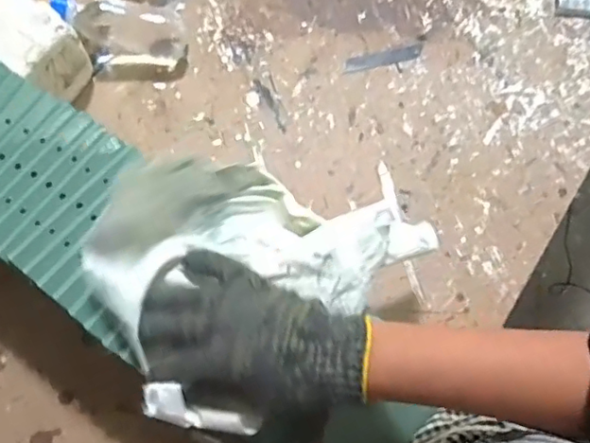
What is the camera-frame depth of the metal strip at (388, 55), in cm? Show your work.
Opposite edges: (344, 68), (422, 50)
True size across the line of sight ≈ 9.4 cm
Size in pixels = √((422 − 344)² + (68 − 50)²) = 80 px
Focal length ≈ 570 px
Depth = focal length × true size / size in pixels = 570 × 9.4 / 80 = 67.0 cm
